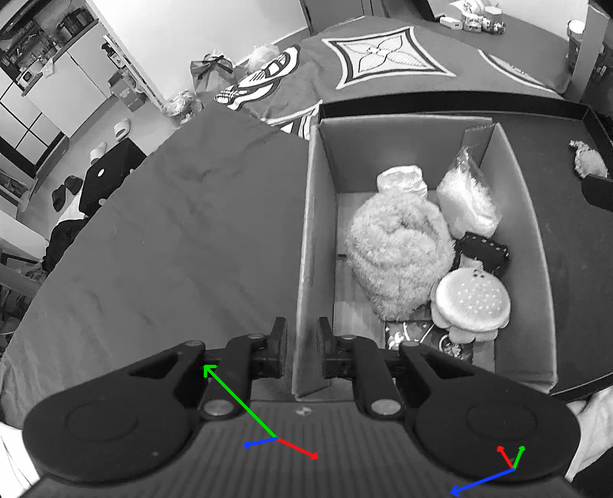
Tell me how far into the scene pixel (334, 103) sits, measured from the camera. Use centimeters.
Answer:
29.1
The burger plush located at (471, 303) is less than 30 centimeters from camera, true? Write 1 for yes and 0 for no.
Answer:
1
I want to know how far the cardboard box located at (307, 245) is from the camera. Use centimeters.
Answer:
15.6
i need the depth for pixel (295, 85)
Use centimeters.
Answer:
36.4
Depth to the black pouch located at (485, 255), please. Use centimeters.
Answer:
16.8
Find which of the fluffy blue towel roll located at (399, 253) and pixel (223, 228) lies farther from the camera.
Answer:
pixel (223, 228)
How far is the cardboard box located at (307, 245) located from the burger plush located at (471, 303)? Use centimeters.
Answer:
10.4
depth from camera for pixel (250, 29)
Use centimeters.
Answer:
100.5
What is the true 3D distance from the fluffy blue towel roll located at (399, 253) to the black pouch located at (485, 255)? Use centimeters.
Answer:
6.8
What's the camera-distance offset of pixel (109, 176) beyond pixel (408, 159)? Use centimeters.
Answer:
58.7
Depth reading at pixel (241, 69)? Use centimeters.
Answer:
103.6
